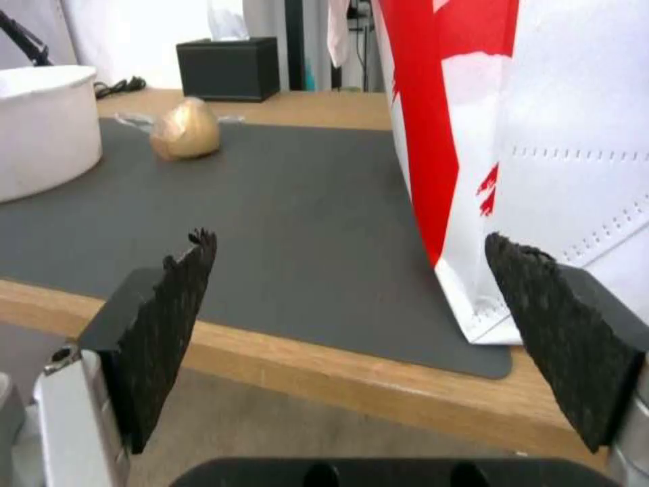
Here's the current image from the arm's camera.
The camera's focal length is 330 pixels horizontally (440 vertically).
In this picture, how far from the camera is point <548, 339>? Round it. 0.09 m
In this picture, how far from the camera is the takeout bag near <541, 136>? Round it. 0.18 m
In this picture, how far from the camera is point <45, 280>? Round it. 0.29 m
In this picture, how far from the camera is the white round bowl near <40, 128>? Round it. 0.38 m
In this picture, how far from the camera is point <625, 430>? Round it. 0.07 m
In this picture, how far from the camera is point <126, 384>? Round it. 0.07 m
